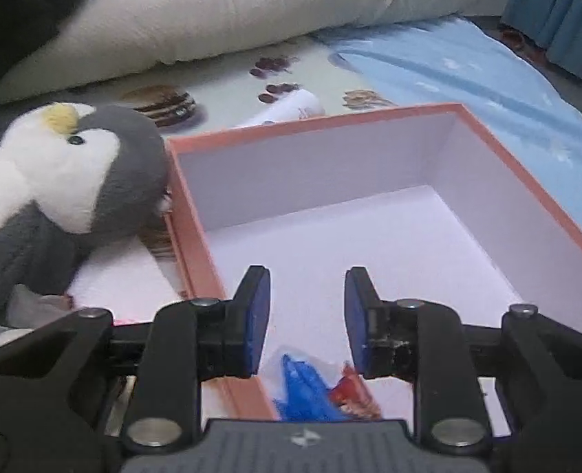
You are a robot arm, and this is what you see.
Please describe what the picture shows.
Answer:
A black two-fingered gripper is positioned over an open, pale-walled box with a pinkish rim that holds small blue and red items, with a grey and white soft toy beside it and patterned fabric behind.
distance camera point column 248, row 192
Answer in a sentence.
Answer:
The camera's distance to point column 248, row 192 comes out to 484 mm.
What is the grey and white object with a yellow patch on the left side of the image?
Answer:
It appears to be a plush toy resembling a penguin.
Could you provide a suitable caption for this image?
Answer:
A robotic gripper reaches over an open box beside a soft toy.
I need to know: is the penguin toy at column 19, row 209 over 300 mm from the camera?
Answer:
yes
I'd like to know which is nearer the camera: the spot at column 479, row 71 or point column 479, row 201. Answer in a sentence.
Answer:
Weighing the spot at column 479, row 71 against point column 479, row 201 for camera distance, the nearer is point column 479, row 201.
